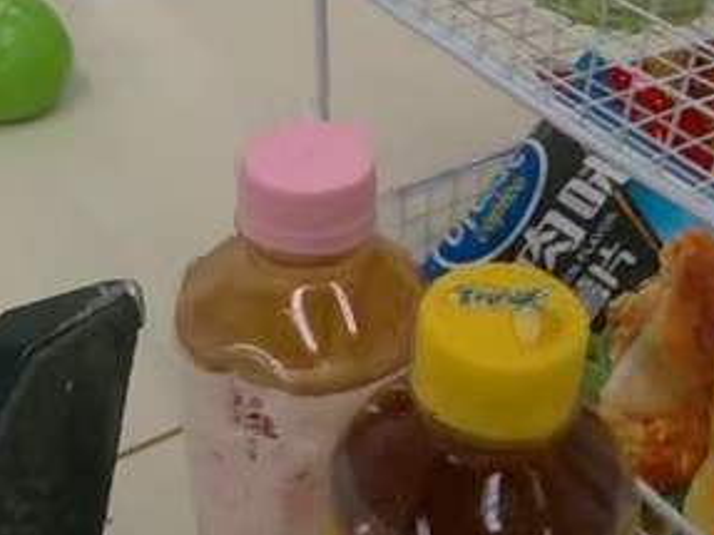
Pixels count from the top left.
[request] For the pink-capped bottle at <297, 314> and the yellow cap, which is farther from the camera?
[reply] pink-capped bottle
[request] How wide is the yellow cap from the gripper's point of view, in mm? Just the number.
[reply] 28
